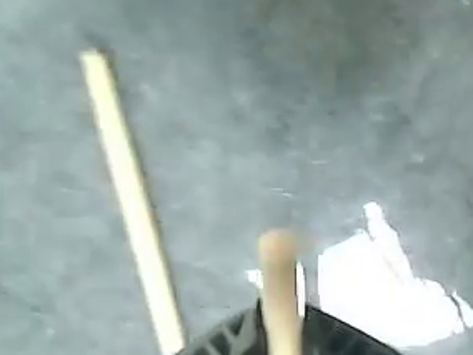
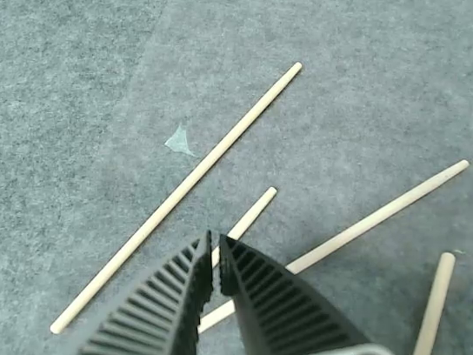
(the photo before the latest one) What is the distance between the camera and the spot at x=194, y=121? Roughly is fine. 0.16 metres
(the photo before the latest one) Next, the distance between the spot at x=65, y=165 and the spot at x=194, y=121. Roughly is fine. 0.03 metres
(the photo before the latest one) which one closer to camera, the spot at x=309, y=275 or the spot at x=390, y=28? The spot at x=390, y=28
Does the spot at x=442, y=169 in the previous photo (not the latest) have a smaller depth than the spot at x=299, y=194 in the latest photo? Yes
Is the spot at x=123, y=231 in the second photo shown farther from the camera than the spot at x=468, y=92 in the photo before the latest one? Yes
